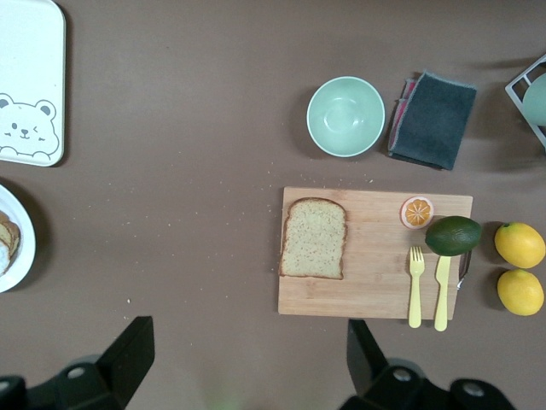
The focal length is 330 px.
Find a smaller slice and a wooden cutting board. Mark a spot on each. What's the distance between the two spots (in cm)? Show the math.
Smaller slice: pixel (316, 224), depth ≈ 57.6 cm
Wooden cutting board: pixel (372, 289), depth ≈ 60.0 cm
Difference across the image ≈ 16.1 cm
Depth difference = 60.0 − 57.6 = 2.4 cm
Distance = √(difference across the image² + depth difference²) = √(16.1² + 2.4²) = 16.3 cm
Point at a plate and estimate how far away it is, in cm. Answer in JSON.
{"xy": [10, 205], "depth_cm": 56.1}
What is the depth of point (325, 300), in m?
0.605
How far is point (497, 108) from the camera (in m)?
0.549
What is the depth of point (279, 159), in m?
0.570
